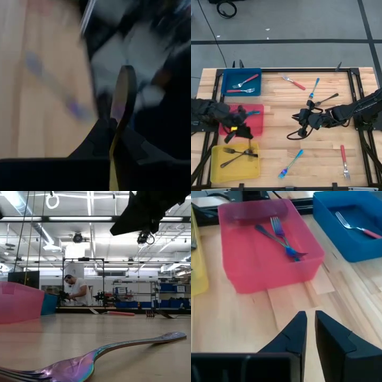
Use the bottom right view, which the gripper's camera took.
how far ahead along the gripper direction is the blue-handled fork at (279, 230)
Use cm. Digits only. 38.9
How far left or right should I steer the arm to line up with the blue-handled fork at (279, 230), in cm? 5.6 left
